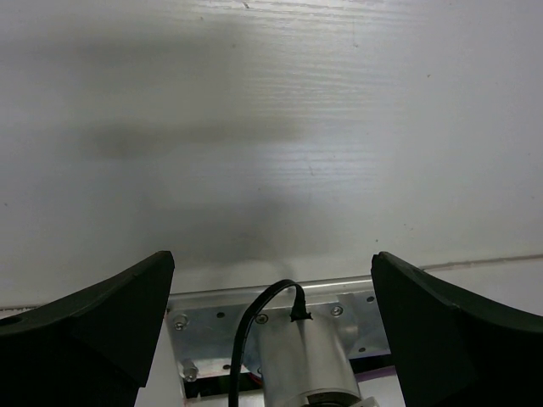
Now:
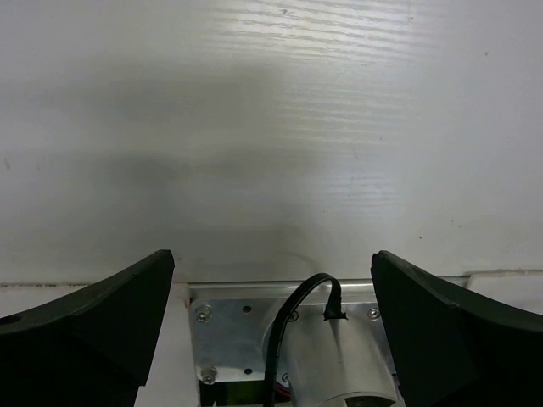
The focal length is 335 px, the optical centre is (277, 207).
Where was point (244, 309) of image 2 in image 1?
[218, 315]
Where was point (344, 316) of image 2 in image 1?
[309, 316]
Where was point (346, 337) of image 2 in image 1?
[311, 337]
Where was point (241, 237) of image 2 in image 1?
[210, 252]
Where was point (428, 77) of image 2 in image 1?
[374, 99]
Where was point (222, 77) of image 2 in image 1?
[178, 110]
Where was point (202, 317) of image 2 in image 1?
[179, 326]
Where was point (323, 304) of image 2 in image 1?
[290, 307]
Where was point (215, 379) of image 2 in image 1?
[197, 376]
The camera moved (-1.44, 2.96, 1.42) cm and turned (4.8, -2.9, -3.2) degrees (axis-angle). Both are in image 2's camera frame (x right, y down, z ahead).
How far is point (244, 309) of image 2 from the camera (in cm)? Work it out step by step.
In image 1: (218, 315)
Lens distortion: small
Without the rotation = (218, 315) rotated by (-4.8, 2.9, 3.2) degrees = (227, 343)
Shift in y = 343 - 309 = 34 px
Pixels from centre = 343 - 207 = 136 px
Depth = (focal length × move down - pixels from centre × move ahead) / shift = (335 × 2.96 - 136 × 1.42) / 34 = (991.6 - 193.12) / 34 = 798.48 / 34 = 23.5 cm
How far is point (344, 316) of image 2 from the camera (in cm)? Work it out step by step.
In image 1: (309, 316)
Lens distortion: small
Without the rotation = (309, 316) rotated by (-4.8, 2.9, 3.2) degrees = (320, 351)
Shift in y = 351 - 316 = 35 px
Pixels from centre = 351 - 207 = 144 px
Depth = (focal length × move down - pixels from centre × move ahead) / shift = (335 × 2.96 - 144 × 1.42) / 35 = (991.6 - 204.48) / 35 = 787.12 / 35 = 22.5 cm
